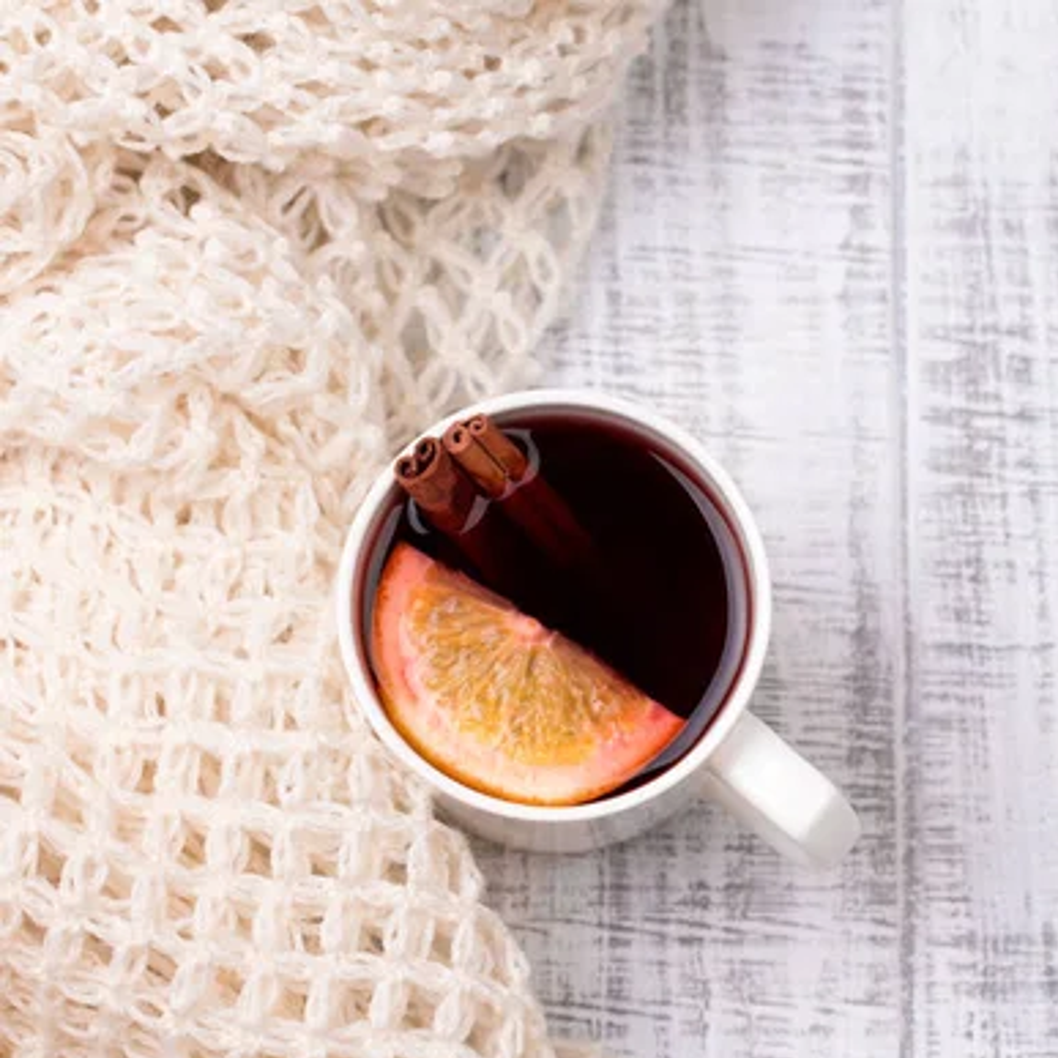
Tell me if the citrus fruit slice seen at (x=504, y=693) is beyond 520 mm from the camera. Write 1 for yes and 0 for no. 1
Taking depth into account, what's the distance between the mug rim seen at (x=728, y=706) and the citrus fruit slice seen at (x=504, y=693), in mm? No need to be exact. ~43 mm
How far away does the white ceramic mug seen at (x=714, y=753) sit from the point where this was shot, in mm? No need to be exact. ~651 mm
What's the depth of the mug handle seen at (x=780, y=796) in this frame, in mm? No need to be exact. ~647 mm
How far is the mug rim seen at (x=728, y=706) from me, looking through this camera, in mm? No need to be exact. ~654 mm
